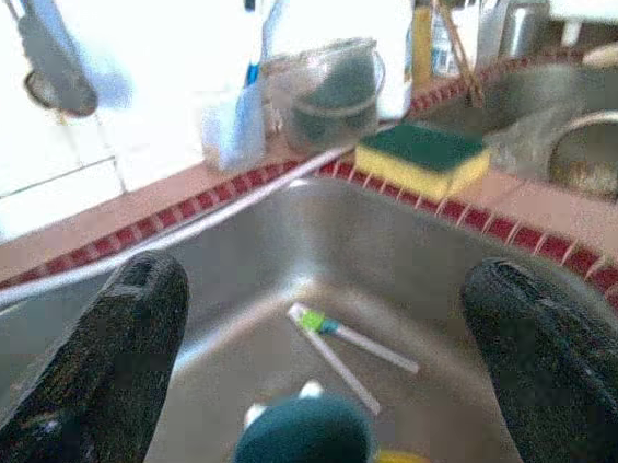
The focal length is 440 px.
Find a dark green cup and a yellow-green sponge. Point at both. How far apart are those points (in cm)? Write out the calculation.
Dark green cup: at (305, 456), depth ≈ 27.4 cm
Yellow-green sponge: at (434, 163), depth ≈ 35.0 cm
Difference in the image plane ≈ 22.4 cm
Depth difference = 35.0 - 27.4 = 7.6 cm
Total distance = sqrt(difference in the image plane^2 + depth difference^2) = sqrt(22.4^2 + 7.6^2) = 23.7 cm
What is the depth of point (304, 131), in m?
0.41
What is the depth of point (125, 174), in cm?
41.2
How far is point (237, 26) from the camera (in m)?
0.37
